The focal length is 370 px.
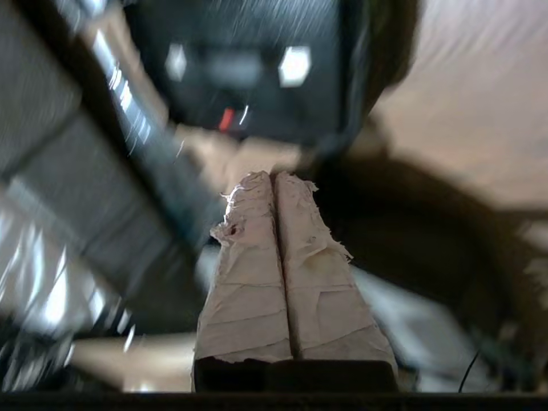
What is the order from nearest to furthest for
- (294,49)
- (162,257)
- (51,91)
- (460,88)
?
1. (294,49)
2. (460,88)
3. (51,91)
4. (162,257)

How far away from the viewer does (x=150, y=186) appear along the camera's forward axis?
2.947 feet

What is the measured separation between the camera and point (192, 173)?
2.844 feet

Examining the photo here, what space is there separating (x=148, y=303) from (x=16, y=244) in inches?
12.83

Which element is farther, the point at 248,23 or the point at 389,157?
the point at 389,157

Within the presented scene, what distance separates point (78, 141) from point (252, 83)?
0.477 meters

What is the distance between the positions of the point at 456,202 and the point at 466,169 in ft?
0.221

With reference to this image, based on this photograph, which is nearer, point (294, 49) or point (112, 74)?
point (294, 49)

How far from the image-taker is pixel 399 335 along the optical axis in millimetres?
523

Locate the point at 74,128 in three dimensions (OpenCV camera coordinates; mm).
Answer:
(-416, -161, 734)

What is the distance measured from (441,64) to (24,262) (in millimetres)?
767

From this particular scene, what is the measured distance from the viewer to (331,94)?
1.375 ft

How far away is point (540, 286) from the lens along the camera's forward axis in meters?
0.670

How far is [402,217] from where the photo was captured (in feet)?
2.161

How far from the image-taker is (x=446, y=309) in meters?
0.469

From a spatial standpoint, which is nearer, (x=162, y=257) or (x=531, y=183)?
(x=531, y=183)

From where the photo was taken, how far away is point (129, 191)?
32.90 inches

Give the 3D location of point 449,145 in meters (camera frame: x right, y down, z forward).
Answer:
(0.257, -0.088, 0.568)

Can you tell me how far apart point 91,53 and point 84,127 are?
158mm

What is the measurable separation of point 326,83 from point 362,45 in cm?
6.0

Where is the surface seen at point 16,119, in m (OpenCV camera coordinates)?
(-0.459, -0.153, 0.616)

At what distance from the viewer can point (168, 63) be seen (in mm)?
492

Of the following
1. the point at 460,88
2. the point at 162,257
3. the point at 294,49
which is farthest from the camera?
the point at 162,257
